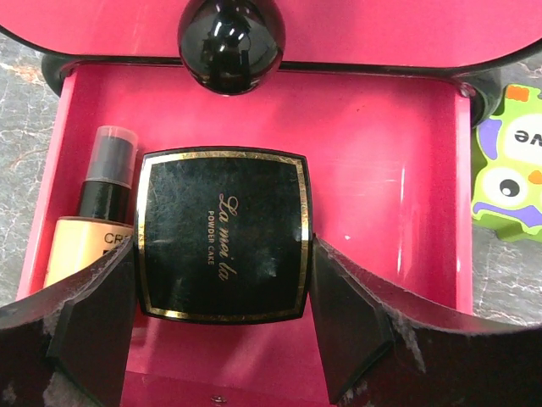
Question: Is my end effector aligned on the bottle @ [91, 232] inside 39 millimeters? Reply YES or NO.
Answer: NO

